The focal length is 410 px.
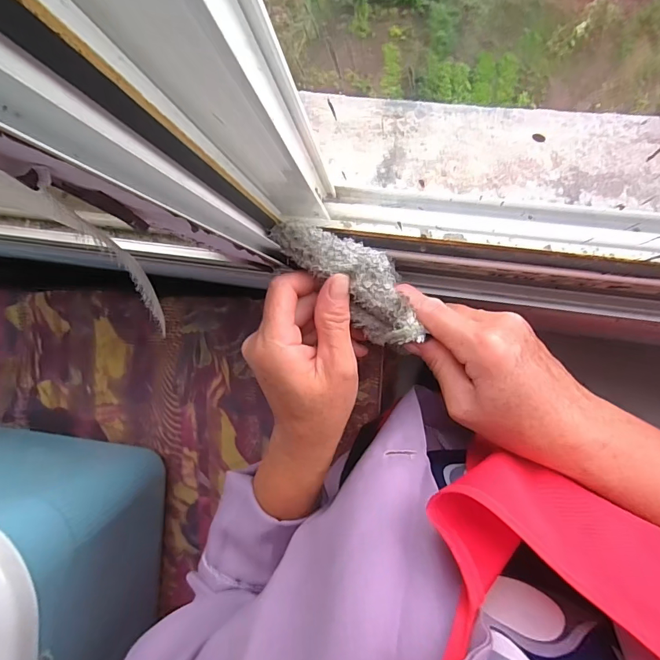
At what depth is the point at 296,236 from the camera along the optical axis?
0.808 feet

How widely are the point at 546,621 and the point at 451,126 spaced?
1.089ft

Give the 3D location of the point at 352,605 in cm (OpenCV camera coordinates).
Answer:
(1.0, 12.8, 19.1)

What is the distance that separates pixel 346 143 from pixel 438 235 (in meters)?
0.130

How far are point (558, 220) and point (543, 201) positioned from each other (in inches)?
0.74

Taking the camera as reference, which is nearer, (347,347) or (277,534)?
(347,347)

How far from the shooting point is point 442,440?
330 millimetres

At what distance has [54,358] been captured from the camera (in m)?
0.685

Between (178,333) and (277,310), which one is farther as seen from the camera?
(178,333)

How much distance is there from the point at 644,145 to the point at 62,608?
0.646 metres

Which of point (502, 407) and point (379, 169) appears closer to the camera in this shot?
point (502, 407)

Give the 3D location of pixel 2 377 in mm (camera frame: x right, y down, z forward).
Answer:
(-550, 80, 693)

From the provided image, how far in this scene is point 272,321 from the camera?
0.797 ft

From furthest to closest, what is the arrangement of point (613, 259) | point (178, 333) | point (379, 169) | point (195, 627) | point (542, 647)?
point (178, 333) → point (379, 169) → point (195, 627) → point (613, 259) → point (542, 647)

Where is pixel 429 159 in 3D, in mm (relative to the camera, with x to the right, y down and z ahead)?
(80, -137, 332)

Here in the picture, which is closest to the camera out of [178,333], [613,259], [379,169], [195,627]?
[613,259]

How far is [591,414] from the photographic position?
0.228 metres

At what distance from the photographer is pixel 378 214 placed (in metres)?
0.324

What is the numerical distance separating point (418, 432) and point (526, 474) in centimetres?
6.6

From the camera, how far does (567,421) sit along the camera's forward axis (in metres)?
0.222

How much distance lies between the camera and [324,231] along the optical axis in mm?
258

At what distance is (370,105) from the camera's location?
34.1 centimetres

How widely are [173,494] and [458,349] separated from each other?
1.980 ft
